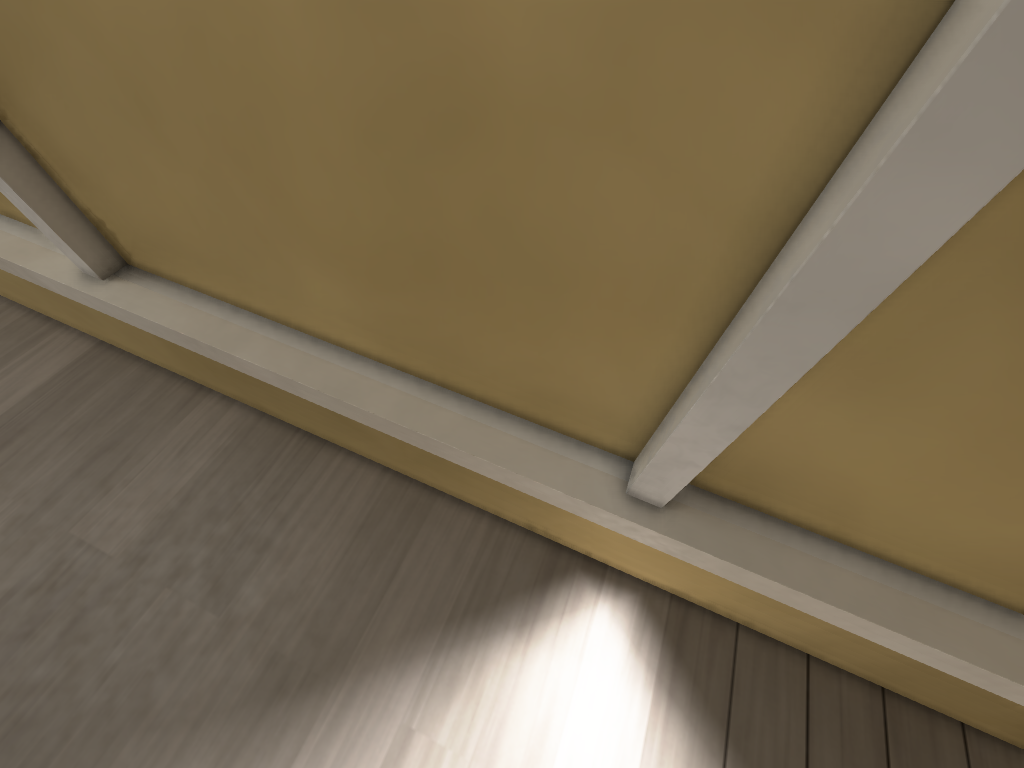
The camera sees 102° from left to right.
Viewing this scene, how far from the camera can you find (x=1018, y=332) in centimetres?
32.4

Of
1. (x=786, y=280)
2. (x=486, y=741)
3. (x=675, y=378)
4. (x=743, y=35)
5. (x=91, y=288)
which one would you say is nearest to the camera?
(x=743, y=35)

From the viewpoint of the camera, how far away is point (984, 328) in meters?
0.33

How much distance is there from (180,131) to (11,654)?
1.35 metres

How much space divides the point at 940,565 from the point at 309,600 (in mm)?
1296

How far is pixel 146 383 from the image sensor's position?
4.807 feet

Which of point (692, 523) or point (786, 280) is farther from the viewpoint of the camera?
point (692, 523)

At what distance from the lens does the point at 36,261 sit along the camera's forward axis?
90.8cm

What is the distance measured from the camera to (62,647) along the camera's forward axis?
102.8 centimetres

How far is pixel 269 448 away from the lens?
134.8 cm

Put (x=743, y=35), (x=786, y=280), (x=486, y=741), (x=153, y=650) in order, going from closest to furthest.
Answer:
(x=743, y=35)
(x=786, y=280)
(x=486, y=741)
(x=153, y=650)

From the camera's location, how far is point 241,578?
1132mm

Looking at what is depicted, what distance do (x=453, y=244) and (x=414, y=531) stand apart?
96.9cm

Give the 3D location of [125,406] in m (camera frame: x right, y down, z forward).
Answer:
(-1.307, 0.076, 1.410)

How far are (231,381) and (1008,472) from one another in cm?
163.0

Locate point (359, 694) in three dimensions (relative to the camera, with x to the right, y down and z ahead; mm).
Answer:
(-367, 746, 1002)

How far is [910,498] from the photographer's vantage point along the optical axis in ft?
1.67

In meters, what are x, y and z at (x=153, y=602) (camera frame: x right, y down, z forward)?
(-0.938, 0.572, 1.091)

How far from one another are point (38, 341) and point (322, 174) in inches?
73.46

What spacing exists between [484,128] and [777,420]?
45.4cm

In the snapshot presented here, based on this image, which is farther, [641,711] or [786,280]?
[641,711]

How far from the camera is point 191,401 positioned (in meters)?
1.43

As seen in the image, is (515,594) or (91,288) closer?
(91,288)
